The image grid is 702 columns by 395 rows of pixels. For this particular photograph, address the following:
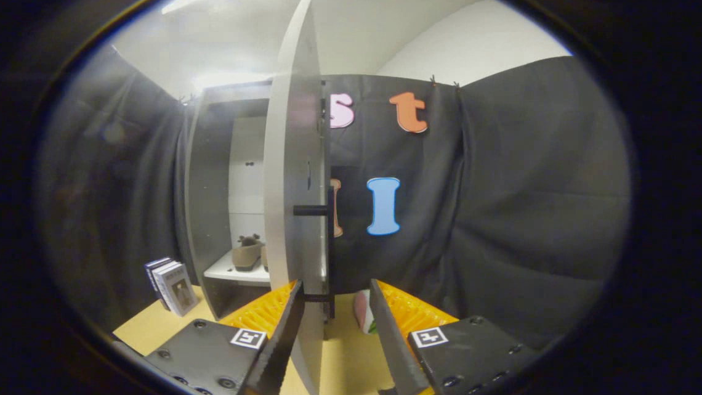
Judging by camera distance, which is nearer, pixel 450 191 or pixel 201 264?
pixel 201 264

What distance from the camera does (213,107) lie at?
441mm

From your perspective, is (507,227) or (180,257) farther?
(180,257)

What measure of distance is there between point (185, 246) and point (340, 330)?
99.2 centimetres

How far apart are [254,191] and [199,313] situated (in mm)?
655

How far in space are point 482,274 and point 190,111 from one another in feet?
6.26

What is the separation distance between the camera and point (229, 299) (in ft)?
1.77

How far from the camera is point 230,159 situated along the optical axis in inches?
26.56

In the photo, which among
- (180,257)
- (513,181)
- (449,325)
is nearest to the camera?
(449,325)

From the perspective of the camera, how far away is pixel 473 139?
842 millimetres

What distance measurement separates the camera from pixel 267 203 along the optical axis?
0.14 metres

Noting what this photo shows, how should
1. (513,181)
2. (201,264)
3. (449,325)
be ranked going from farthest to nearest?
(513,181) > (201,264) > (449,325)

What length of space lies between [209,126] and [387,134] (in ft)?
2.53

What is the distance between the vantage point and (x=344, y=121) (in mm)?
937

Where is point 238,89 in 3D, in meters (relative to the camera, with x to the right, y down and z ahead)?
(-0.316, -0.359, 0.433)

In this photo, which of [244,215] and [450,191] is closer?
[244,215]

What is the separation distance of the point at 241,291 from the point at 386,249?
711 millimetres

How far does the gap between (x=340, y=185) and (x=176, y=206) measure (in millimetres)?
973

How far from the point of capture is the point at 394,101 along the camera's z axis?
0.92m

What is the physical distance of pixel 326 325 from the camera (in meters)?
0.61

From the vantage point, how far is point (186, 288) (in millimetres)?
541

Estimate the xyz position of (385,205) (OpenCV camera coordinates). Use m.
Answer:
(0.168, 0.044, 0.962)

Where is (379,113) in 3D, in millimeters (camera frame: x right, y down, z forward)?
(148, -488, 931)
